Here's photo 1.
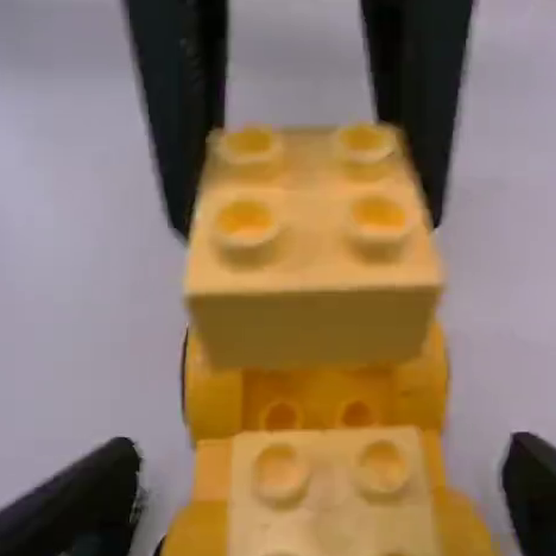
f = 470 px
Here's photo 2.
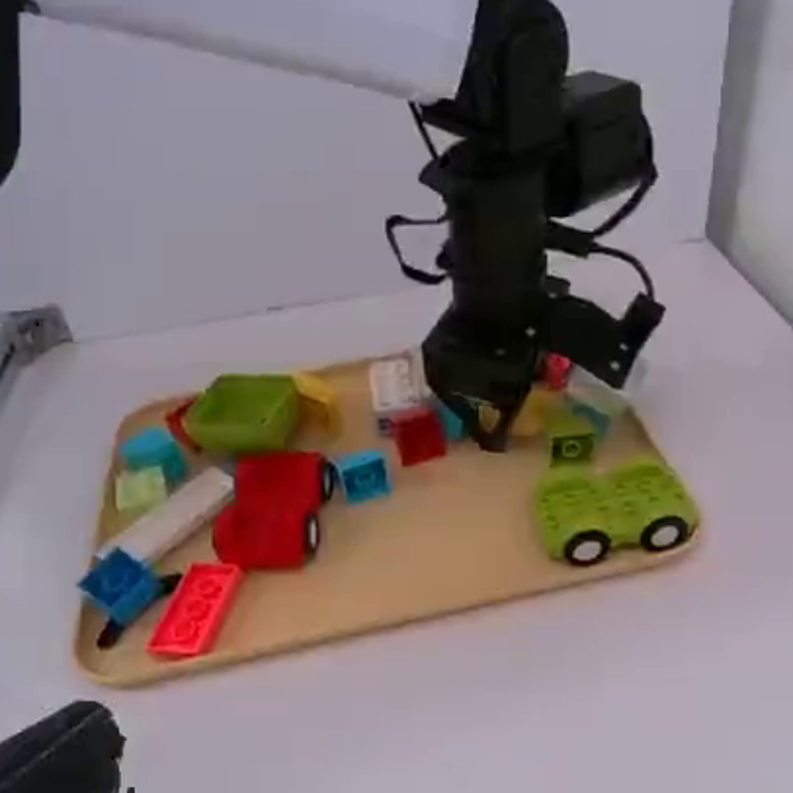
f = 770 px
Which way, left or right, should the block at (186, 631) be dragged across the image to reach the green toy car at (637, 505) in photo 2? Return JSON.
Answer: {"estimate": "right"}
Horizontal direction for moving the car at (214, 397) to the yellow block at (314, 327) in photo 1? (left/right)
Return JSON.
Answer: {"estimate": "right"}
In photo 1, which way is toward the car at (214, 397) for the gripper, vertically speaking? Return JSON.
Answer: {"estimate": "up"}
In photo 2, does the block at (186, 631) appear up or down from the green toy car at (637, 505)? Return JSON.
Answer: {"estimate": "down"}
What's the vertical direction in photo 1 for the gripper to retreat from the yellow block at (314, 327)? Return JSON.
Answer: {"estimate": "down"}
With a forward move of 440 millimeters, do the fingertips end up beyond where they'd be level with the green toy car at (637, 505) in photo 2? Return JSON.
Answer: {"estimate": true}
